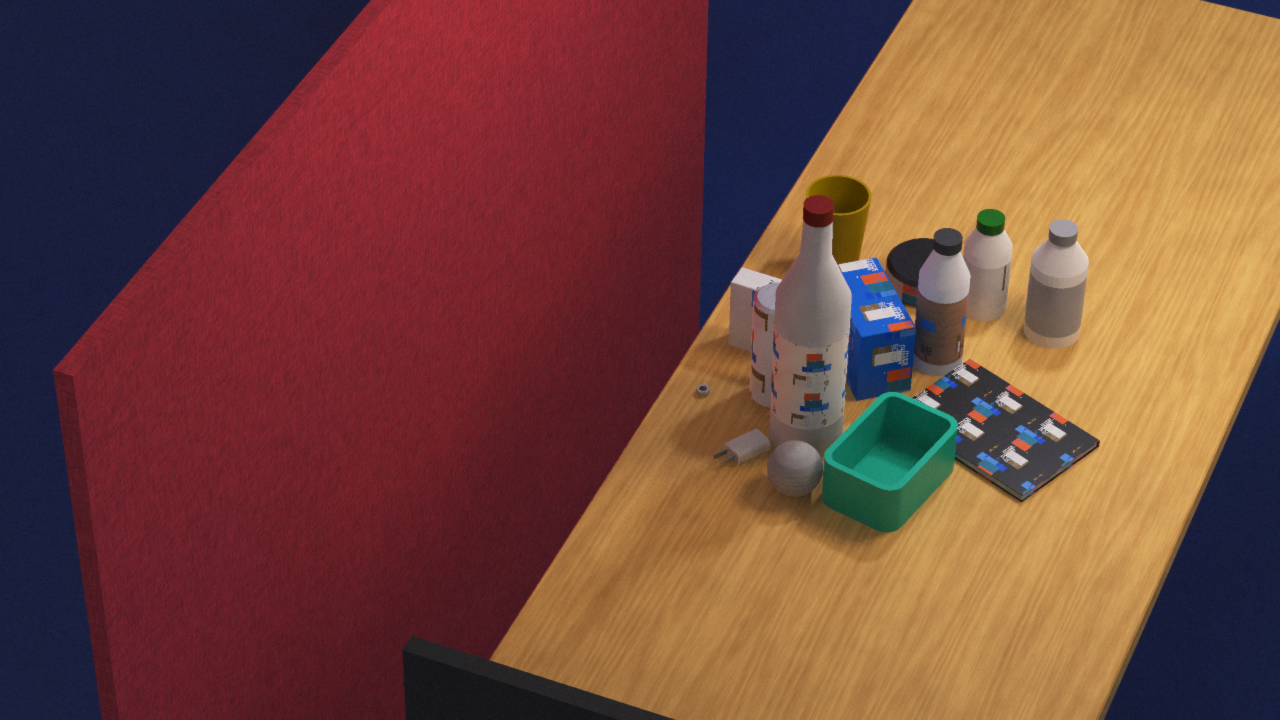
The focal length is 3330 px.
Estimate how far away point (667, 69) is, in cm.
428.3
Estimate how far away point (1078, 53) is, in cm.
396.0
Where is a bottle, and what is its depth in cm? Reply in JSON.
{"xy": [811, 338], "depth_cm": 331.0}
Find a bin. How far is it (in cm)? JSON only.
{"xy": [889, 461], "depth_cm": 340.9}
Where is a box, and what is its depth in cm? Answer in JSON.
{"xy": [877, 333], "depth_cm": 343.0}
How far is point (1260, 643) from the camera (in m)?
4.453
